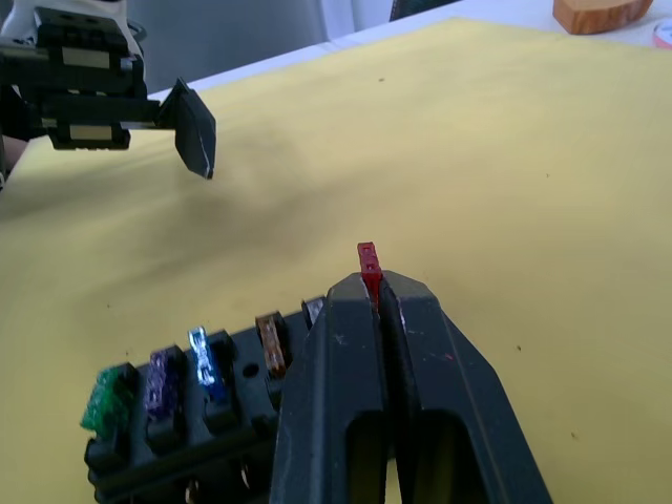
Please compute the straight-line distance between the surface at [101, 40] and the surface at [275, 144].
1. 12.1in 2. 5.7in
2. 5.7in
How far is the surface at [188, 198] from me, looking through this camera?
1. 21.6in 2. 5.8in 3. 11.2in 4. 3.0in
3. 11.2in
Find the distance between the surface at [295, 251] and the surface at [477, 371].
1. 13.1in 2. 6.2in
2. 6.2in
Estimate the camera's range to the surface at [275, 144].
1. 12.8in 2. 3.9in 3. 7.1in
1. 12.8in
